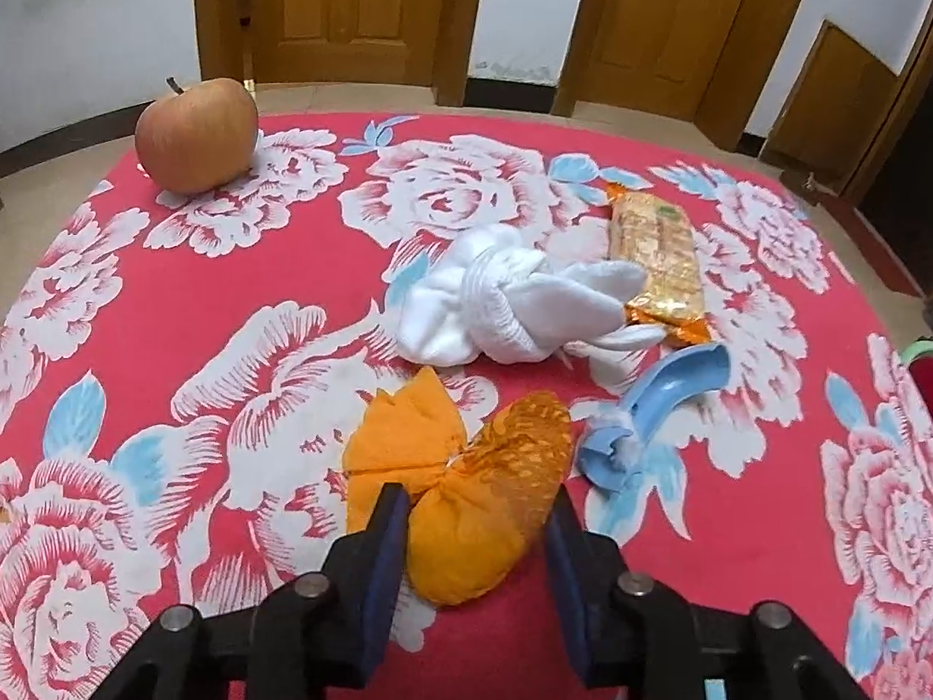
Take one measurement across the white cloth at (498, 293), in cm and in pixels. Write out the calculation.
Real size ≈ 7.7 cm
Endpoints: (404, 299), (643, 286)
Size in the image = √((643 − 404)² + (299 − 286)²) = 239 px
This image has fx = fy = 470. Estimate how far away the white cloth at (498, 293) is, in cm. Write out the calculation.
Depth = focal length × real size / size in the image = 470 × 7.7 / 239 = 15.1 cm
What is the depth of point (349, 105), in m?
1.45
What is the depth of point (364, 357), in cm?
16.4
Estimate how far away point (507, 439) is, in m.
0.12
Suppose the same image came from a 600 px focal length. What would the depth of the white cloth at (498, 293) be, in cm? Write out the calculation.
Depth = focal length × real size / size in the image = 600 × 7.7 / 239 = 19.3 cm
